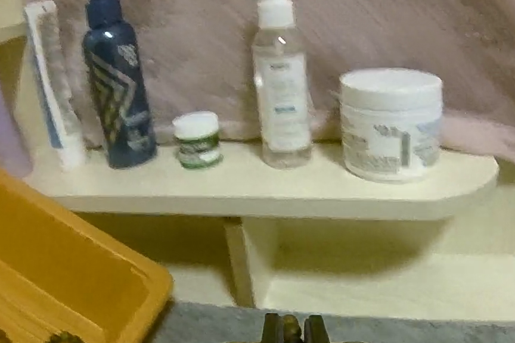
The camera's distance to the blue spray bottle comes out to 28.0 centimetres.
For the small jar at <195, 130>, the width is 3.0 centimetres.
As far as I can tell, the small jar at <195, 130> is 29.9 centimetres from the camera.
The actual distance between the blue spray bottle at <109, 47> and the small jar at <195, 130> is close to 8.9 centimetres.
